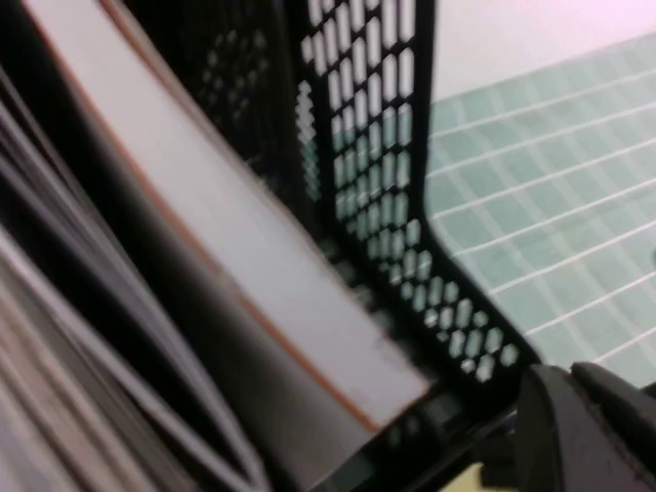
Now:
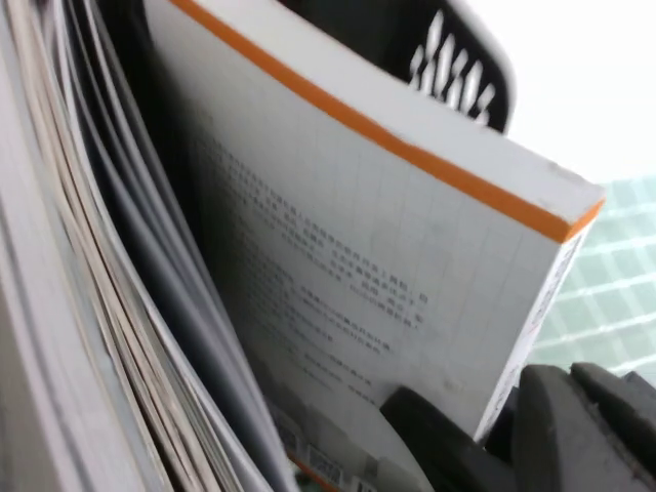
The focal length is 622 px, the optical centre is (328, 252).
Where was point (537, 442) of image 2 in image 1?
on the gripper
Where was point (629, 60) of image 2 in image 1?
out of view
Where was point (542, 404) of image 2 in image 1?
on the gripper
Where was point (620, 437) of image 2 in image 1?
on the gripper
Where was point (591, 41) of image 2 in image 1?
out of view
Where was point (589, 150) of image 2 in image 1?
out of view
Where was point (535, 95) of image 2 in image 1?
out of view
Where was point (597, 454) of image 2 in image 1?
on the gripper
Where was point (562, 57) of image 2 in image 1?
out of view
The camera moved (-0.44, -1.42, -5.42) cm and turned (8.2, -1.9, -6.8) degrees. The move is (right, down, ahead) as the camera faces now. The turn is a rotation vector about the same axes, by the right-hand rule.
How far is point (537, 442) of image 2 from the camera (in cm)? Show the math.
Match in image 1: it moves with the camera, so can't triangulate
Estimated depth ≈ 10.2 cm
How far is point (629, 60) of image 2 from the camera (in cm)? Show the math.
Match in image 1: out of view, so can't triangulate
Estimated depth ≈ 54.0 cm
